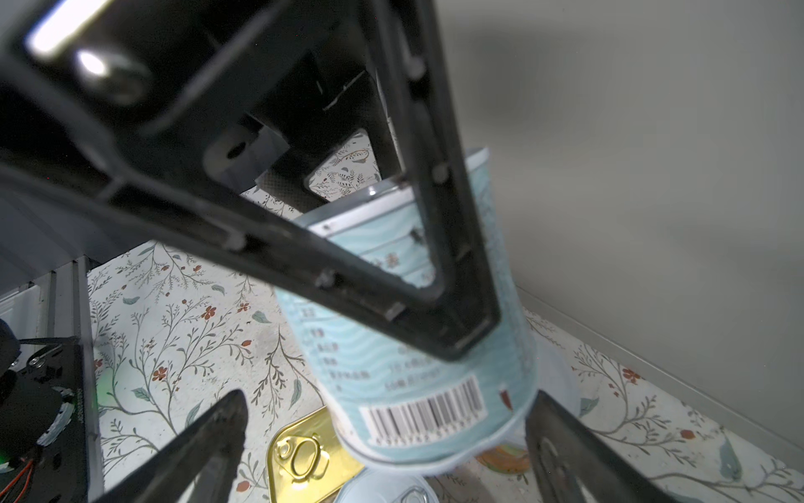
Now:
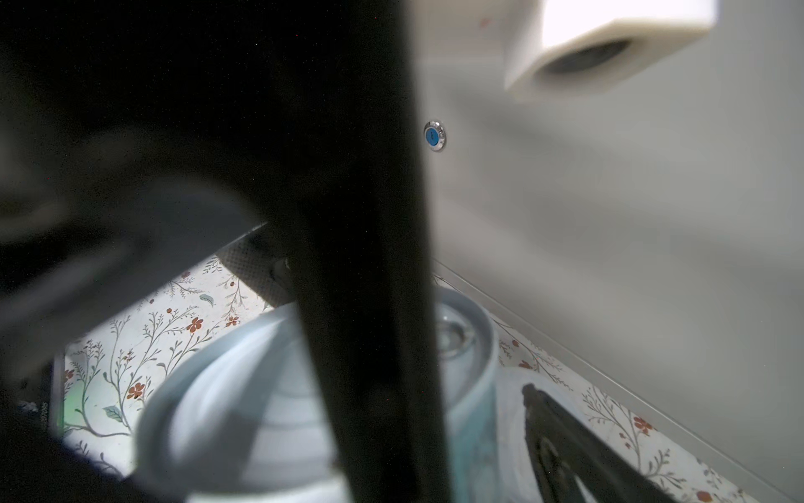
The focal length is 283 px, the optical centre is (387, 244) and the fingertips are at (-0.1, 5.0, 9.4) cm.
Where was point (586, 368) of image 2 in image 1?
[578, 328]
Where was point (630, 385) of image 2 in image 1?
[619, 340]
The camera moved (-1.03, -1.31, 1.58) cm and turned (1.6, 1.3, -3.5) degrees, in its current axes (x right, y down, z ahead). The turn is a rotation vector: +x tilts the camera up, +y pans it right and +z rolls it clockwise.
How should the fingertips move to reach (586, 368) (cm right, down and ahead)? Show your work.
In image 1: (578, 328)
Lens distortion: small
With the camera's turn undone = (578, 328) rotated by (-1.6, -1.3, 3.5) degrees = (565, 347)
Shift in x = 565 − 586 = -21 px
Pixels from centre = 565 − 387 = 178 px
Depth = (focal length × move right − pixels from centre × move ahead) / shift = (283 × (-1.03) − 178 × 1.58) / (-21) = (-291.49 − 281.24) / (-21) = -572.73 / (-21) = 27.3 cm
Right of the camera ≈ 19.4 cm
Down from the camera ≈ 11.2 cm
From the fingertips = (right, down, depth) − fingertips = (19.4, 11.2, 27.3) − (-0.1, 5.0, 9.4) = (19.5, 6.2, 17.9) cm
Would the fingertips close on that exact spot? no
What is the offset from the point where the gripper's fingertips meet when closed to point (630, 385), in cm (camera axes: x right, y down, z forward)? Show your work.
In image 1: (619, 340)
Lens distortion: small
With the camera's turn undone = (619, 340) rotated by (-1.6, -1.3, 3.5) degrees = (604, 361)
Shift in x = 604 − 630 = -26 px
Pixels from centre = 604 − 387 = 217 px
Depth = (focal length × move right − pixels from centre × move ahead) / shift = (283 × (-1.03) − 217 × 1.58) / (-26) = (-291.49 − 342.86) / (-26) = -634.35 / (-26) = 24.4 cm
Right of the camera ≈ 21.1 cm
Down from the camera ≈ 11.4 cm
From the fingertips = (right, down, depth) − fingertips = (21.1, 11.4, 24.4) − (-0.1, 5.0, 9.4) = (21.2, 6.4, 15.0) cm
Would the fingertips close on that exact spot? no
